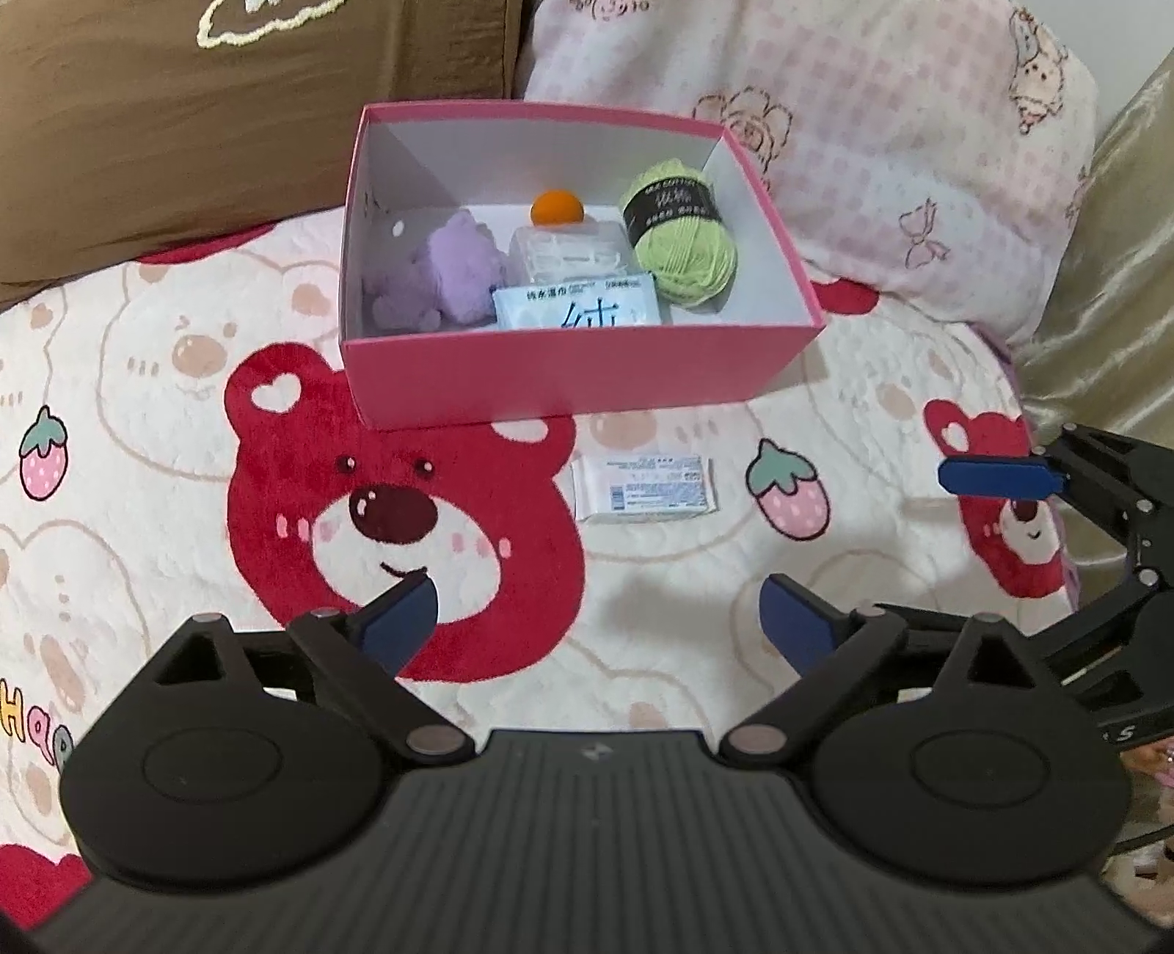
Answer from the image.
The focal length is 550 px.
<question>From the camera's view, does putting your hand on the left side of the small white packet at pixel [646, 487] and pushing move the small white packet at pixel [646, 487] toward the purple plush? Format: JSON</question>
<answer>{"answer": "no"}</answer>
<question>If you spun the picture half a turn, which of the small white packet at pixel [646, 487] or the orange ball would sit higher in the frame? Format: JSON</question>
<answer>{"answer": "the small white packet"}</answer>
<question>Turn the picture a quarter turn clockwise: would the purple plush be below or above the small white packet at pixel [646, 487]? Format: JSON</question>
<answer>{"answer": "above"}</answer>
